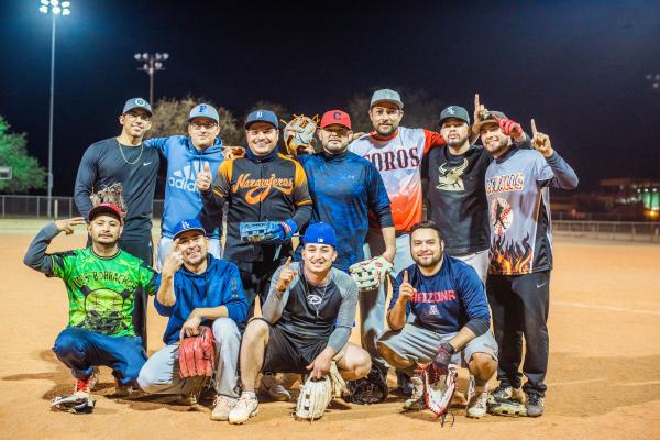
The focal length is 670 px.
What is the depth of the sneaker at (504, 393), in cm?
573.0
